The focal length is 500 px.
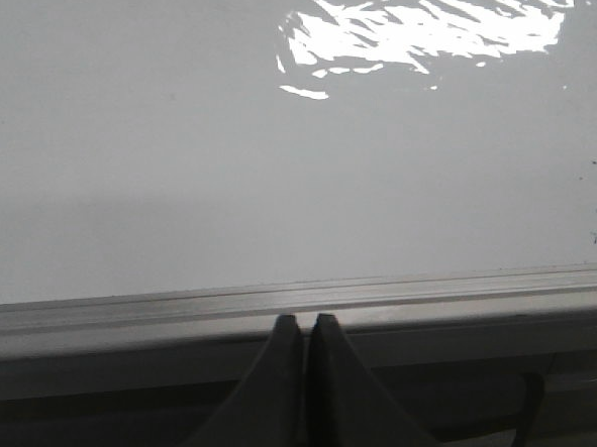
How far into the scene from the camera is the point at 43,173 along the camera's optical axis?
0.190 metres

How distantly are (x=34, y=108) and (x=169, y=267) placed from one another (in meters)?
0.080

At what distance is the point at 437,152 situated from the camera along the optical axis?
201mm

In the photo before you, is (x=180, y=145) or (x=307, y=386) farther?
(x=180, y=145)

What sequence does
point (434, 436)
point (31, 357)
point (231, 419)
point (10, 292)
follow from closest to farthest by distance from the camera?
1. point (231, 419)
2. point (31, 357)
3. point (10, 292)
4. point (434, 436)

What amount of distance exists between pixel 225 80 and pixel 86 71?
5.4cm

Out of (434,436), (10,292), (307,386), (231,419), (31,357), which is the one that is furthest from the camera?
(434,436)

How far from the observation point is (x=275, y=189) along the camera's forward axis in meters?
0.195

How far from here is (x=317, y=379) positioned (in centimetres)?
9.2

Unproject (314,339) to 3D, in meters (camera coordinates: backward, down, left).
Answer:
(-0.101, 0.023, -0.003)

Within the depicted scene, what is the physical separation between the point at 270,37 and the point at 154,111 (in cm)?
5.5

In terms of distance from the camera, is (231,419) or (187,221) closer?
(231,419)

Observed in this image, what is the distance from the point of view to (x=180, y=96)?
0.197 meters

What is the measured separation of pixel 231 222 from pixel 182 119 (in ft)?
0.148

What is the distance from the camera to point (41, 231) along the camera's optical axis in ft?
0.617

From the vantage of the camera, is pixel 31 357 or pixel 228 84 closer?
pixel 31 357

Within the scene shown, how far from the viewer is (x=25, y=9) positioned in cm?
19.6

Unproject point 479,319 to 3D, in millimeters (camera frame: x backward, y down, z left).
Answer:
(-165, 31, -59)

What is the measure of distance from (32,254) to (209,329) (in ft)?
0.276

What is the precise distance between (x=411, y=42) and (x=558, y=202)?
0.290 feet

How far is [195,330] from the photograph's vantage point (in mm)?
147

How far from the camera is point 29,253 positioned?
18.7 cm

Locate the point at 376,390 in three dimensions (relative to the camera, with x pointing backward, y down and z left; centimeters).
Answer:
(-8.2, 2.7, -1.3)
